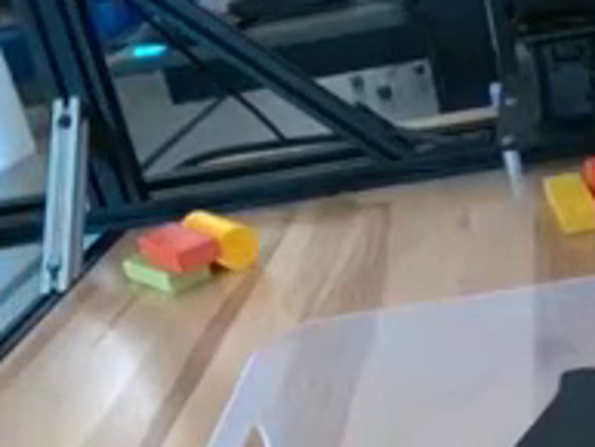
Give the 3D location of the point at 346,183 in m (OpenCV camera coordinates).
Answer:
(0.041, -0.031, 0.781)

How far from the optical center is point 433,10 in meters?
1.149

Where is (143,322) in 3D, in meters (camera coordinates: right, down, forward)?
(-0.089, 0.061, 0.642)

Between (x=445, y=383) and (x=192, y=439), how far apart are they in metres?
0.161

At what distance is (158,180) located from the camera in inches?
34.18

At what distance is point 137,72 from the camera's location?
33.56 inches

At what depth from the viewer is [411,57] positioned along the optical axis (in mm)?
1173

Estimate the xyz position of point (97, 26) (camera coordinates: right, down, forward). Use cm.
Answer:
(-14.1, -14.5, 79.0)

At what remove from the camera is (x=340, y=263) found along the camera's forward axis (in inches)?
25.70

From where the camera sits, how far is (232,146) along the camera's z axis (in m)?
0.970

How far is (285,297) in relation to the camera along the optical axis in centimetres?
62.1

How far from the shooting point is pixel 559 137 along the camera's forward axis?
72.3 cm

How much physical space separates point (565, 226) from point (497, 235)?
0.146ft

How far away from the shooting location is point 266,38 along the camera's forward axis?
118.2 cm
